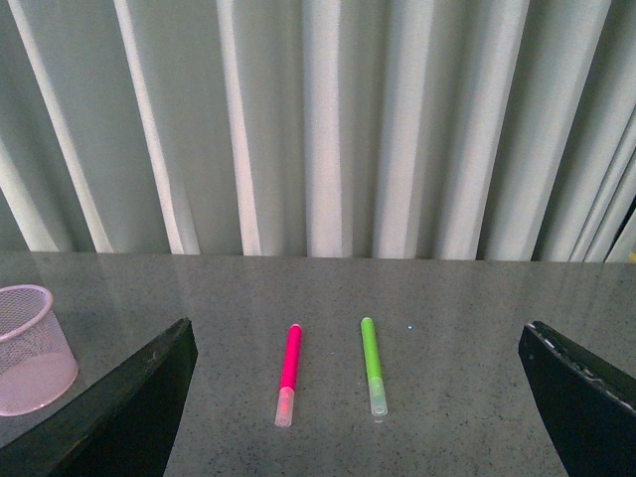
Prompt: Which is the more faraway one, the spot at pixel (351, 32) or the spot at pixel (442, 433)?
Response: The spot at pixel (351, 32).

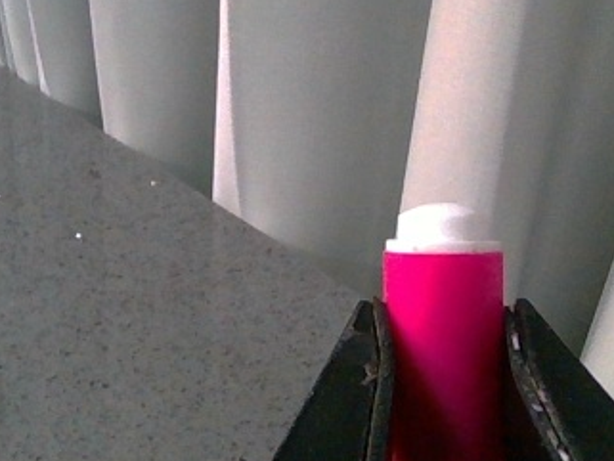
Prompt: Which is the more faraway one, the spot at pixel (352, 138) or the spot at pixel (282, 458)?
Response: The spot at pixel (352, 138).

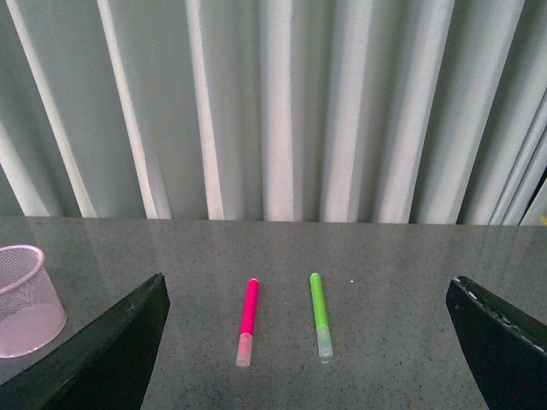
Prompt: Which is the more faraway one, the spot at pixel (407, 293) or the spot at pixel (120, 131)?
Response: The spot at pixel (120, 131).

